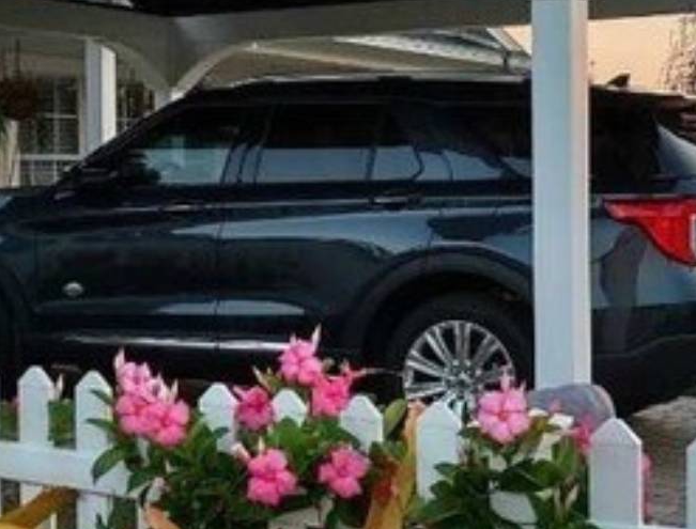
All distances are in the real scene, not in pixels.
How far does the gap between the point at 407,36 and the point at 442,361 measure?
9.25 m

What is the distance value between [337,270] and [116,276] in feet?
4.69

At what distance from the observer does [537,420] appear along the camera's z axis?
2712mm

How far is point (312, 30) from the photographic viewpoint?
33.0 ft

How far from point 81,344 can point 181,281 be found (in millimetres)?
753

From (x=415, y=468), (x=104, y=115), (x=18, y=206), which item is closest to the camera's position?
(x=415, y=468)

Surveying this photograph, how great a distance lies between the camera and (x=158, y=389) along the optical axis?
120 inches

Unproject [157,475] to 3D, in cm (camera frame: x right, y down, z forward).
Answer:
(-41, 45, 297)

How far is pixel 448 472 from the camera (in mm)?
2749

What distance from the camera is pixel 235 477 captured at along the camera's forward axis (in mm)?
2867

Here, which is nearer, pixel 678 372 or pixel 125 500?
pixel 125 500

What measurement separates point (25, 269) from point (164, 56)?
135 inches

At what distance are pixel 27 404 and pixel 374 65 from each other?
12439mm

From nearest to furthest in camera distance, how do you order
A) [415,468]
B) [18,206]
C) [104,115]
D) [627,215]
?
[415,468] → [627,215] → [18,206] → [104,115]

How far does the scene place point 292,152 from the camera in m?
7.08

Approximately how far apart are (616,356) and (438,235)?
992 mm

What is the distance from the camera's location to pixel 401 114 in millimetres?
6741

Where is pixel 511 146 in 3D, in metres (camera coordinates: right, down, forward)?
(0.77, -0.56, 6.43)

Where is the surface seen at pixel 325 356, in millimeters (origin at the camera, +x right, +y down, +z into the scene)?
(-111, 448, 6760)

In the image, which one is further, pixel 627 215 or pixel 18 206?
pixel 18 206

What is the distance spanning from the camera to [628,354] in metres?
6.08

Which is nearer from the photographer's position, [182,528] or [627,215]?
[182,528]

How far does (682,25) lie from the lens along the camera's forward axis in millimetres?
17796
